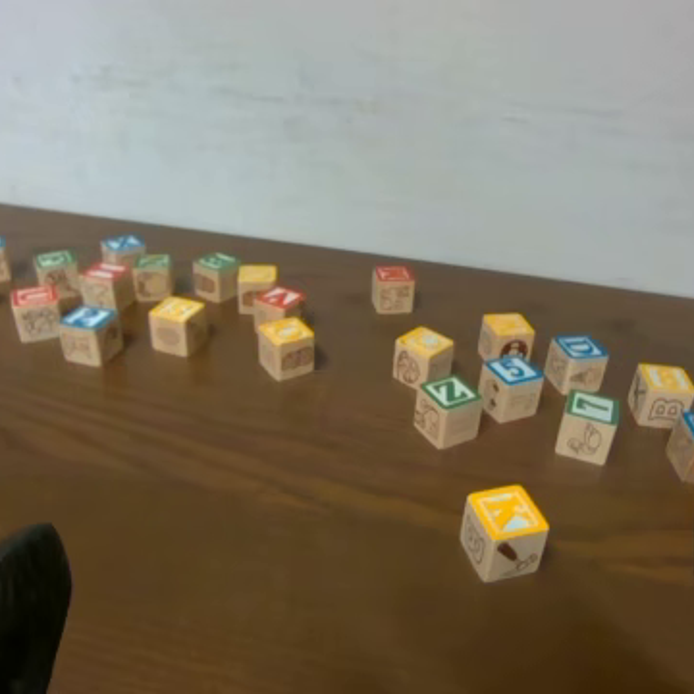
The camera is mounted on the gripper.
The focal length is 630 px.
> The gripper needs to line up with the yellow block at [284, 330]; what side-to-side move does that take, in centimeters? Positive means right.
-6.2
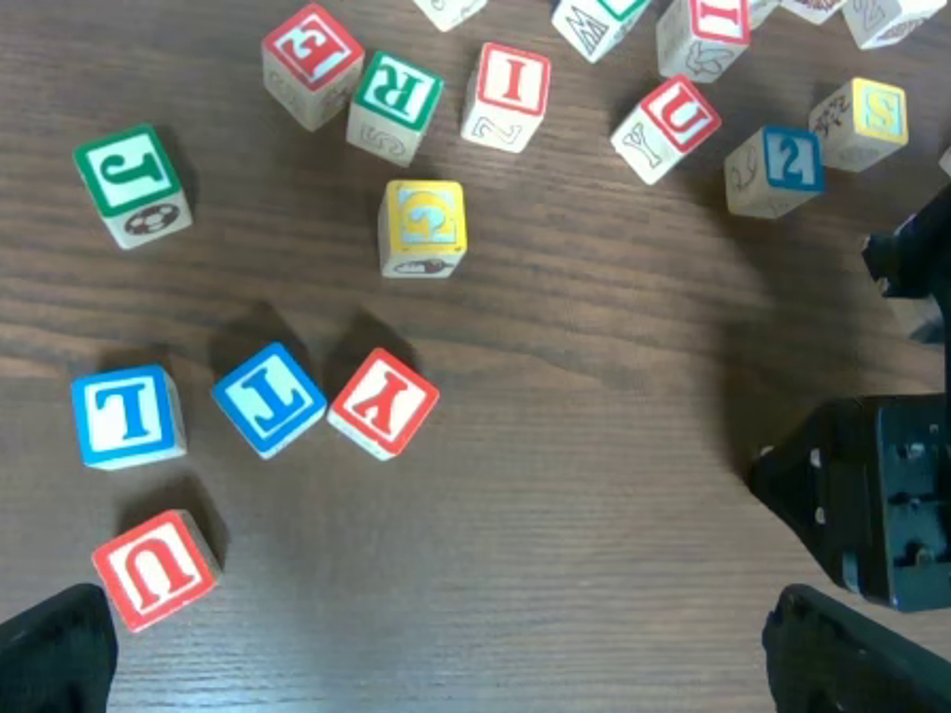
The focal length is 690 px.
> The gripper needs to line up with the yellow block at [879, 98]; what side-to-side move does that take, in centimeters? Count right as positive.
21.3
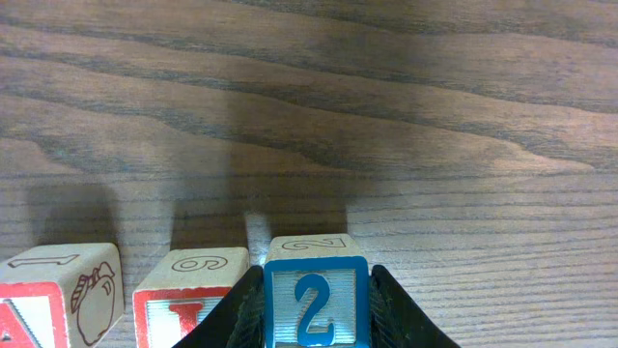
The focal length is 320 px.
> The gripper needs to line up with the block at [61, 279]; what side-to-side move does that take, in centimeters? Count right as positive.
-7.0
